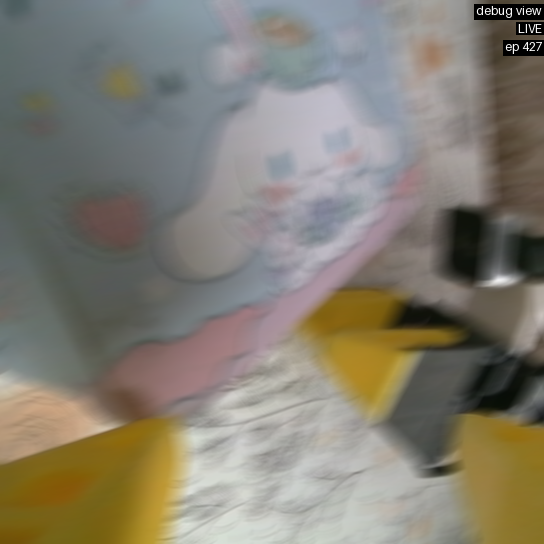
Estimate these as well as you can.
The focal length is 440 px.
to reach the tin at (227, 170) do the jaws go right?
no

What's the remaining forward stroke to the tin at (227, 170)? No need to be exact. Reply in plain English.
The axial distance from the jaws to the tin at (227, 170) is 4cm.

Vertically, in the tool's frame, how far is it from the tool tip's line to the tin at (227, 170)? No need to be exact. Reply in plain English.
In gripper coordinates, the vertical delta from the gripper's pointing axis to the tin at (227, 170) is 5cm up.

